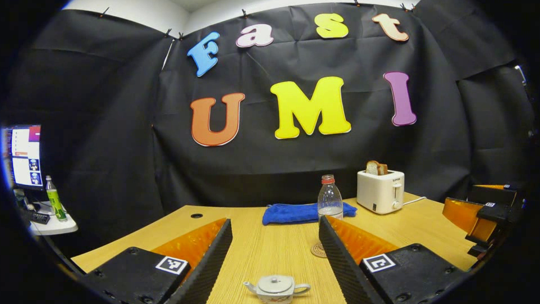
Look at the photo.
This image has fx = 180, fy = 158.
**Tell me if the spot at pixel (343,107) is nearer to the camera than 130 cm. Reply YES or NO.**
YES

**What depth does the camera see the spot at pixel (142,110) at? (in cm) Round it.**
The spot at pixel (142,110) sits about 79 cm away.

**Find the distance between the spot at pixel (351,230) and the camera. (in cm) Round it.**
It's roughly 11 cm from the lens.

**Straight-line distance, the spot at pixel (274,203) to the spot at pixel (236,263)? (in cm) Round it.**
About 44 cm.

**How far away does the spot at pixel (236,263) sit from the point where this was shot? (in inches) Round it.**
About 13 in.

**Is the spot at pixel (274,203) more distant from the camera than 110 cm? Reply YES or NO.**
NO

